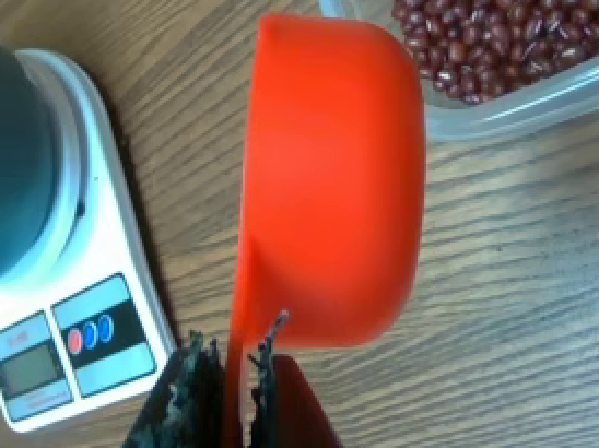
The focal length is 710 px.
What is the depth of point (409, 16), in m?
0.255
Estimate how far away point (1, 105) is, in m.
0.343
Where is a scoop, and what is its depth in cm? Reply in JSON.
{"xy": [335, 125], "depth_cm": 10.2}
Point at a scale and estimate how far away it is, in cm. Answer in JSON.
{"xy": [68, 315], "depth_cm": 40.0}
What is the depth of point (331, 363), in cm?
31.9
